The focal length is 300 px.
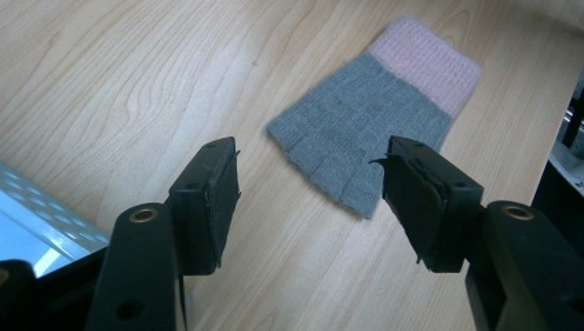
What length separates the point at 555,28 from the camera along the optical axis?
0.282 m

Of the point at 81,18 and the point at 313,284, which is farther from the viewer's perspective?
the point at 81,18

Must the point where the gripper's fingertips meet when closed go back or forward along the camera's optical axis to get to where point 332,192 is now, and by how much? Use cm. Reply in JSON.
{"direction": "forward", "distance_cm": 9.4}

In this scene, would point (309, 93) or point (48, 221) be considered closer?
point (48, 221)

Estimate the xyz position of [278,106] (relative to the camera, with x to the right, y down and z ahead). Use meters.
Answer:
(-0.010, -0.043, 0.218)

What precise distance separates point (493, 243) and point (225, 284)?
15.4cm

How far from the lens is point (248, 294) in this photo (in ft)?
0.597

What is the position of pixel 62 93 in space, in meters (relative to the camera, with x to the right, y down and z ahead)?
(-0.153, -0.048, 0.197)

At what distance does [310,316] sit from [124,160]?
0.503 feet

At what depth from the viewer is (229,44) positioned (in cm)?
22.5

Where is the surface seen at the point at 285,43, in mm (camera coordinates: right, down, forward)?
(-5, -95, 232)

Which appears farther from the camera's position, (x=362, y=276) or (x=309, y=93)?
(x=309, y=93)

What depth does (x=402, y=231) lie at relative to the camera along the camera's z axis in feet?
0.678

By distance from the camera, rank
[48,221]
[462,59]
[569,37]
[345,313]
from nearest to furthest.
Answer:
[48,221] → [345,313] → [462,59] → [569,37]

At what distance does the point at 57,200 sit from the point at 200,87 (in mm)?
112

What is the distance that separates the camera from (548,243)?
0.200ft

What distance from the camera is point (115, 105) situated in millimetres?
200

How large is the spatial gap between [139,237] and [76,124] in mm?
172

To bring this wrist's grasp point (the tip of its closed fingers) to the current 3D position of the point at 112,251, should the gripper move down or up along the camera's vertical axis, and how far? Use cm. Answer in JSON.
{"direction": "down", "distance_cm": 2.2}

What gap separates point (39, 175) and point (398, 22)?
0.287m

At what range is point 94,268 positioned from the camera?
66 mm

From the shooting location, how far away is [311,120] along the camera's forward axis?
0.702 ft

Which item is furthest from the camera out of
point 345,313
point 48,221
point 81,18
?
point 81,18

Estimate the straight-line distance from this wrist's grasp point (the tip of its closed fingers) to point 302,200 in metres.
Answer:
0.098

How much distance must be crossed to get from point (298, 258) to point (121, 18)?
0.213m

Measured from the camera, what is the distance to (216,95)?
0.697 ft

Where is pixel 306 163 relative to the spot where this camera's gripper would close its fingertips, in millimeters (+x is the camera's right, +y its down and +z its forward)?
(5, 3, 97)
